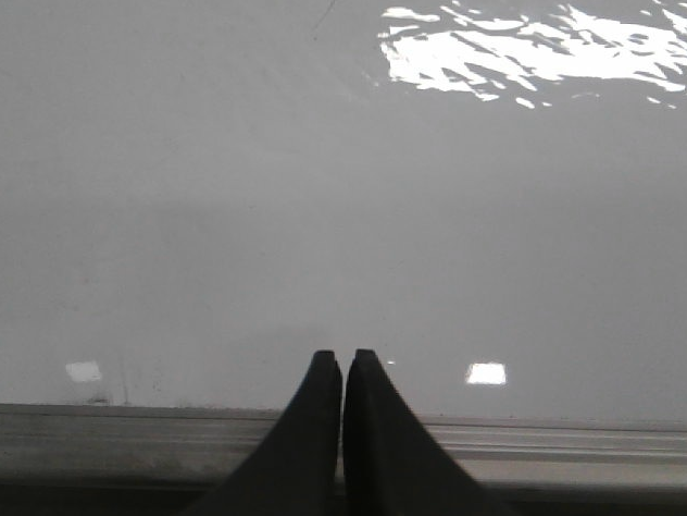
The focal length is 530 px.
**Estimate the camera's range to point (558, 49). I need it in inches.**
6.5 inches

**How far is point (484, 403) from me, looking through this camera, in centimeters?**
15.2 centimeters

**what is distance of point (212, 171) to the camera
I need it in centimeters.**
15.9 centimeters

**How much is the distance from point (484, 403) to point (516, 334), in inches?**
0.8 inches

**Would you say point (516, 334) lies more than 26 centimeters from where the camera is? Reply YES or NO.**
NO

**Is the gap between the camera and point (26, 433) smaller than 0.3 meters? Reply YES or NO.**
YES

